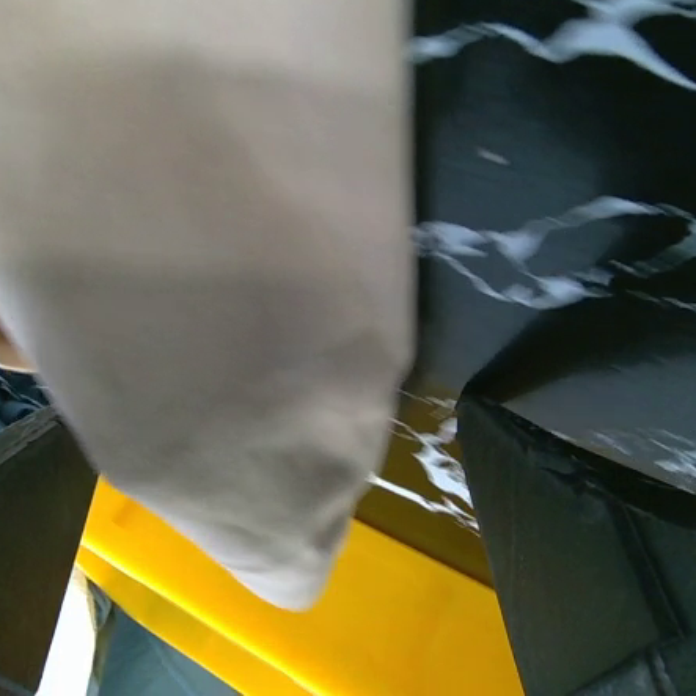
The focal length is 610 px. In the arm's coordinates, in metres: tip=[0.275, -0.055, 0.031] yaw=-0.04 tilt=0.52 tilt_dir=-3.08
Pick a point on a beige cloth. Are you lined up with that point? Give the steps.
Beige cloth: at (236, 168)
Spot straight below the gripper: (326, 338)
Gap right in the image ≈ -0.011 m
Gap up in the image ≈ 0.066 m
Image right, in the arm's axes = (cos(yaw), sin(yaw)) = (cos(-0.04), sin(-0.04)) = (0.999, -0.040)
Image up, in the arm's axes = (-sin(yaw), cos(yaw)) = (0.040, 0.999)
Move = gap right × image right + gap up × image up = -0.011 × (0.999, -0.040) + 0.066 × (0.040, 0.999) = (-0.008, 0.066) m
Target = tip + move = (0.275, -0.055) + (-0.008, 0.066) = (0.267, 0.011) m
Length of the move = √((-0.008)² + 0.066²) = 0.066 m
Lined up (within 0.02 m)? 0.066 ≥ 0.02, so no
